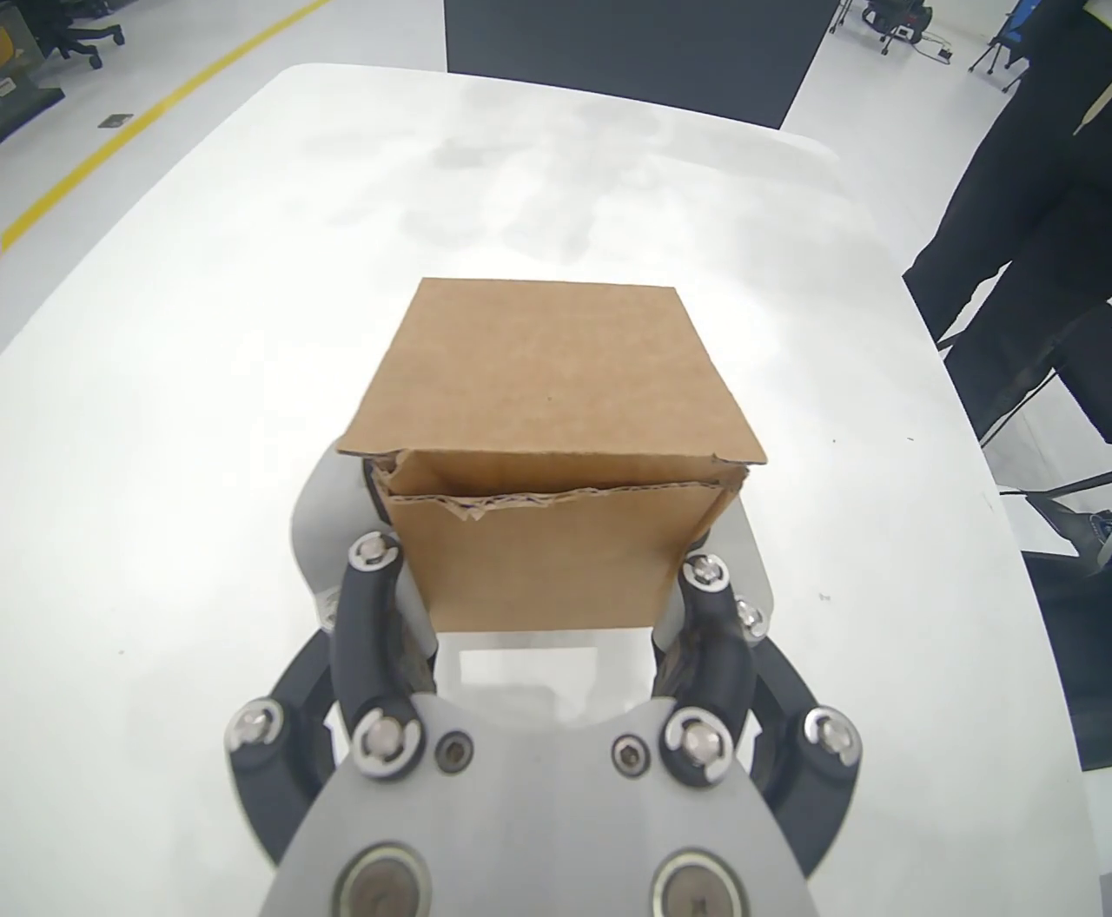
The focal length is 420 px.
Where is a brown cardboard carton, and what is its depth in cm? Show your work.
Position in the image: (553, 440)
Endpoints: (356, 454), (763, 454)
Apparent size = 763 - 356 = 407 px
Physical size ≈ 8.0 cm
Depth = focal length × physical size / apparent size = 420 × 8.0 / 407 = 8.3 cm
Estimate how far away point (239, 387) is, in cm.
21.8
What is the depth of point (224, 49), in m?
1.886
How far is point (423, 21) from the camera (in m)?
2.257
